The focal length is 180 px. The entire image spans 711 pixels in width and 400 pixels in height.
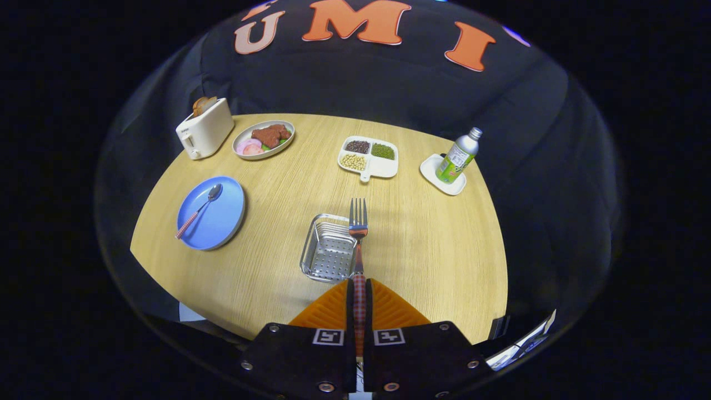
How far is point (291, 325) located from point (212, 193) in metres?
0.429

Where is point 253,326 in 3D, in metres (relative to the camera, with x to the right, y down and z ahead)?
(-0.192, 0.245, 0.209)

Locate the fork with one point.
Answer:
(359, 233)

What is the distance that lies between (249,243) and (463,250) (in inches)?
17.35

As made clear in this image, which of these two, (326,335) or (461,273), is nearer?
(326,335)

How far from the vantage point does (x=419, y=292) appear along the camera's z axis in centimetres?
28.2

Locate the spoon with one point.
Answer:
(199, 210)

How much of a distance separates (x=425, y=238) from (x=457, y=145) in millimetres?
245

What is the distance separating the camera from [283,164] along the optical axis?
1.395ft

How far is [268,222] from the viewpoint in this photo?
1.085 ft

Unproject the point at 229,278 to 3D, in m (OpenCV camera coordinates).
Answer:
(-0.249, 0.155, 0.253)

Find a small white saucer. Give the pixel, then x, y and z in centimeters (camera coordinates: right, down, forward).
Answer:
(450, 188), at (23.2, -5.6, 42.8)

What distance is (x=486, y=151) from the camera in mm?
613

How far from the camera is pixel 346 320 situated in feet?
0.261

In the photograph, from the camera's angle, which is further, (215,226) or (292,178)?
(292,178)

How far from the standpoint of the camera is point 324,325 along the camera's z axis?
0.075 meters

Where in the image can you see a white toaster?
[205,133]

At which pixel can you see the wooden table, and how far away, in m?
(433, 245), 0.339 m

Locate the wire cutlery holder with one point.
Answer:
[328,255]

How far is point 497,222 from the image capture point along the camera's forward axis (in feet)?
1.303

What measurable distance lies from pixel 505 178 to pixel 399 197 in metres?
0.570

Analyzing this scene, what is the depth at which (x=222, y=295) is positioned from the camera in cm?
22.9

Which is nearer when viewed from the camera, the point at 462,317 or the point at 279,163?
the point at 462,317
